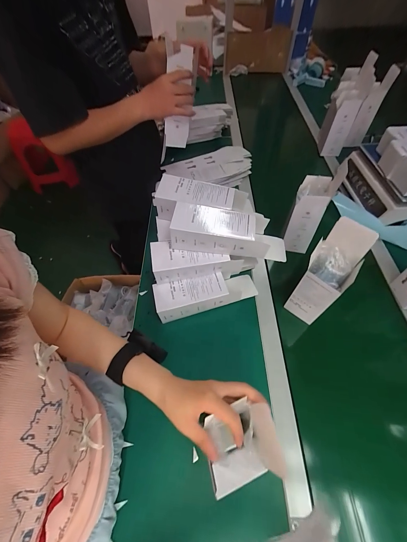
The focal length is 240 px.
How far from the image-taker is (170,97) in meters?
0.573

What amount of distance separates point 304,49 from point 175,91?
115.8 centimetres

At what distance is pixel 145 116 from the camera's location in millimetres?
604

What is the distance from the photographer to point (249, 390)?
1.028 feet

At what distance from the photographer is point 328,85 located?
4.325ft

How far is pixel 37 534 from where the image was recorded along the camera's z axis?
0.180 meters

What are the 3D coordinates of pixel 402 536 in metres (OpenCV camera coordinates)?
(0.476, 0.638, 0.577)

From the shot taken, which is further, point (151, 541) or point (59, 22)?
point (59, 22)

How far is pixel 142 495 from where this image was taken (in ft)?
1.334

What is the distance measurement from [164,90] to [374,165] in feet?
2.056

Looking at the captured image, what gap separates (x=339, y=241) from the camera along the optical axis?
438mm

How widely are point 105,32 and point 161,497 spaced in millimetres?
963

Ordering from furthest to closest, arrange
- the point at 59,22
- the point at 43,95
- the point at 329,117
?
the point at 329,117, the point at 43,95, the point at 59,22

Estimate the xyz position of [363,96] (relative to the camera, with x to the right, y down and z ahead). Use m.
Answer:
(0.517, -0.562, 0.776)

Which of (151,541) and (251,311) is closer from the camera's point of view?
(151,541)

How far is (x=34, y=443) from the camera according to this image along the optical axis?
190mm

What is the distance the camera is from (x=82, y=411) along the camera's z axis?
1.019 feet

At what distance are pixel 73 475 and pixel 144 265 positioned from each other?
0.471 m

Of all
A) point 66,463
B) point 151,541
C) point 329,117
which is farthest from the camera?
point 329,117

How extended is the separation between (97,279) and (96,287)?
0.134 feet

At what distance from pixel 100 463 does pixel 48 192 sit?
2.022 meters

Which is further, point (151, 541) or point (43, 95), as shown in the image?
point (43, 95)

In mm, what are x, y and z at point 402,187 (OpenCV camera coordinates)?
(515, -216, 624)
